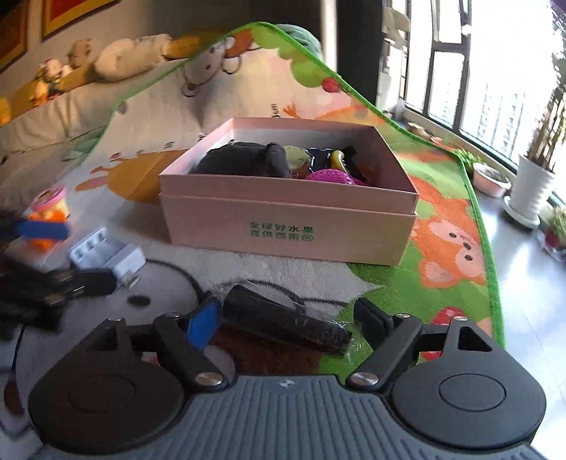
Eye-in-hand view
Estimate the distance between the camera and the spot at pixel (112, 230). Tell me briefly.
Answer: 242 mm from the camera.
Is it the spot at pixel (210, 349) or the spot at pixel (133, 216) that's farther from the camera? Tell me briefly.
Answer: The more distant is the spot at pixel (133, 216).
What's the depth to the spot at pixel (475, 162)? Tell me briefly.
Answer: The spot at pixel (475, 162) sits about 1708 mm away.
Could you estimate how far the spot at pixel (276, 262) is from the camera? Tell me briefly.
Answer: 212 mm or so.
Distance, the spot at pixel (112, 230) to the spot at pixel (267, 295)? Tell me briefly.
Answer: Roughly 192 mm in a straight line.
Check whether the distance from the camera to the spot at pixel (267, 295) exceeds 280 mm. (Y/N)
Answer: N
What is the Euclidean distance between the spot at pixel (276, 262) and the spot at pixel (207, 176)? Tell me briefly.
Answer: Roughly 86 mm in a straight line.
